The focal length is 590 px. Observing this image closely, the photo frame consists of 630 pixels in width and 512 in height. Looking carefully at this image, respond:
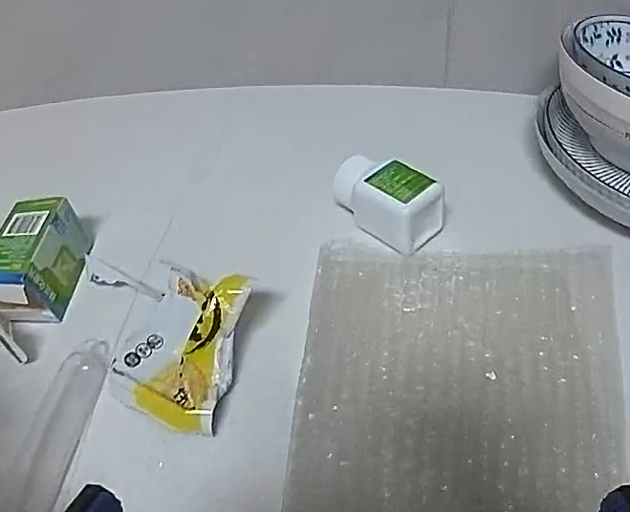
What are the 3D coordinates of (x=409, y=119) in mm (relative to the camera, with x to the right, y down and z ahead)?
(75, -113, 471)

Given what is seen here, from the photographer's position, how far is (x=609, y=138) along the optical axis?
35.4 cm

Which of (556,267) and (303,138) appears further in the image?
(303,138)

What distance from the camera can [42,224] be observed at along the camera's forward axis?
0.363 meters

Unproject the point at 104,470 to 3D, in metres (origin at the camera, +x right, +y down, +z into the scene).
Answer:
(-0.118, 0.114, 0.294)

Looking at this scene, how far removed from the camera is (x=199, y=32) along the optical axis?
19.29 inches

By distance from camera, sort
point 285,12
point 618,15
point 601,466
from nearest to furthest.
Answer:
point 601,466
point 618,15
point 285,12

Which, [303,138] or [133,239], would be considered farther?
[303,138]

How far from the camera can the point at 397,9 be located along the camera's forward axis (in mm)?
448

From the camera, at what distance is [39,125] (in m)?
0.543

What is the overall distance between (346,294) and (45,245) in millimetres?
198

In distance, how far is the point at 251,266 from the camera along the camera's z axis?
38.1 cm

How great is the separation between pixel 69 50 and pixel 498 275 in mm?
443

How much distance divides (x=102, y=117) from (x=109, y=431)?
33.1cm

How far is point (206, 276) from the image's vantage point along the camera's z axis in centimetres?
37.9

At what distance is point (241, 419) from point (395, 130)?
0.265 metres

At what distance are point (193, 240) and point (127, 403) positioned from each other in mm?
129

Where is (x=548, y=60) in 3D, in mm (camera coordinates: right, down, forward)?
(192, -171, 454)

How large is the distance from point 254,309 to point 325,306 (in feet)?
0.142

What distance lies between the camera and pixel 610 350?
1.015ft

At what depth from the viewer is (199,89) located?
0.537m

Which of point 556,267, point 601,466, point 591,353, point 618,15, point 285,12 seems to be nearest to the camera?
point 601,466

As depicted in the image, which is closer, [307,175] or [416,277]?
[416,277]
